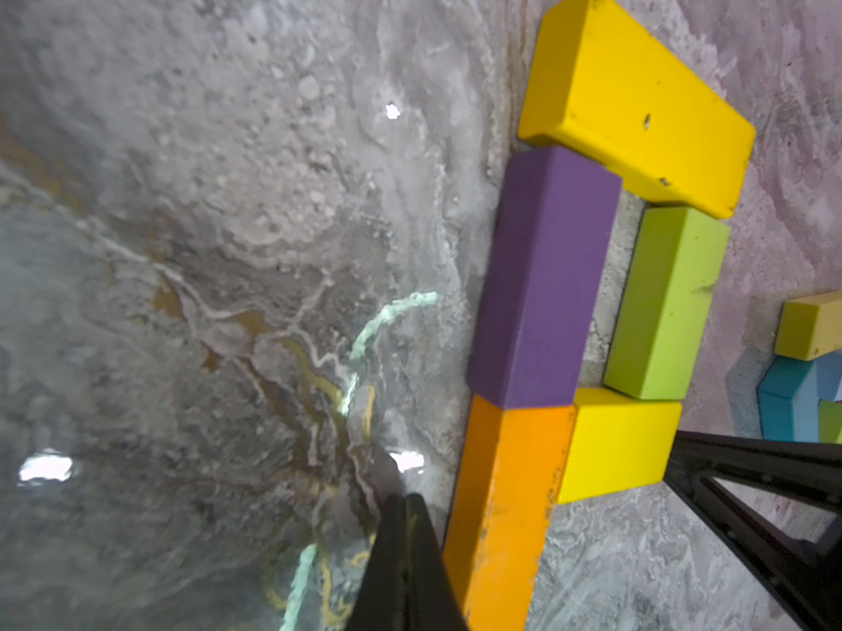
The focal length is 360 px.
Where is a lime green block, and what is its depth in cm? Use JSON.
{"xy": [681, 240], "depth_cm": 11.3}
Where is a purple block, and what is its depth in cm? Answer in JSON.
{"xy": [562, 193], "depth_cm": 8.5}
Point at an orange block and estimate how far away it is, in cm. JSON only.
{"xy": [516, 441], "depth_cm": 9.6}
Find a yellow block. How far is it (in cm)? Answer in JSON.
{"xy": [618, 101], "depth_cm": 8.7}
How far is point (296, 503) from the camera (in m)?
0.084
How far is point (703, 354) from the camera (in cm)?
16.4
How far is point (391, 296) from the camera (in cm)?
8.6
